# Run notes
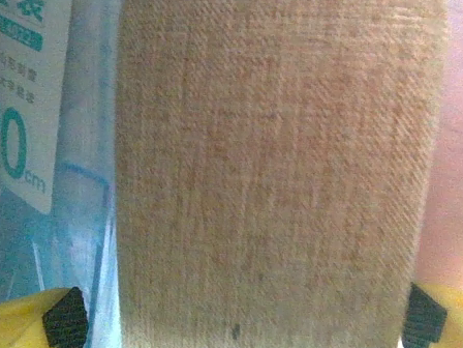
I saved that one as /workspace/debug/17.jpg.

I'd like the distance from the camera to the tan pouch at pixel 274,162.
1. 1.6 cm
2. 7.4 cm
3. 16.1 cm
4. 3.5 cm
2
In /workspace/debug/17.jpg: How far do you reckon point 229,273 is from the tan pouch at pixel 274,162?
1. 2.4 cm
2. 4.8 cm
1
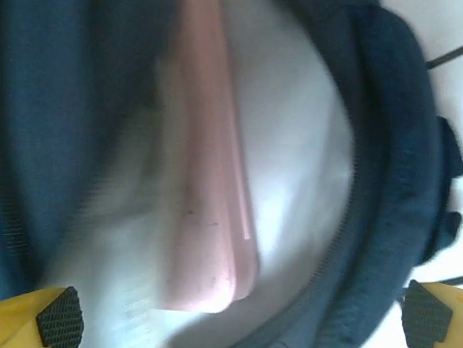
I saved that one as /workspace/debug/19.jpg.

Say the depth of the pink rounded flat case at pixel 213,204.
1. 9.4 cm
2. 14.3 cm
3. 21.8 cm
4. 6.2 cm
3
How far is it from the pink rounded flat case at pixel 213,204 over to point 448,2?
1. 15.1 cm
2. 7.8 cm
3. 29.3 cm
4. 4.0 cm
1
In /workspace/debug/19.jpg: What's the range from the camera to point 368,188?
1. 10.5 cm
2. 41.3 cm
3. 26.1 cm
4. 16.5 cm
4
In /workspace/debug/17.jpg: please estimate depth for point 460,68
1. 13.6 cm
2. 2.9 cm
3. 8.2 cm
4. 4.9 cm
3
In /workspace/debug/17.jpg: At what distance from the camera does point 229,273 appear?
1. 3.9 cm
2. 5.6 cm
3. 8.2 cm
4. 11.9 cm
3
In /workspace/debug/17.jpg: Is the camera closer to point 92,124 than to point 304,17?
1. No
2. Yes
1
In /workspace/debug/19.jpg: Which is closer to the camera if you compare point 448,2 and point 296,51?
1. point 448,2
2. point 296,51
1
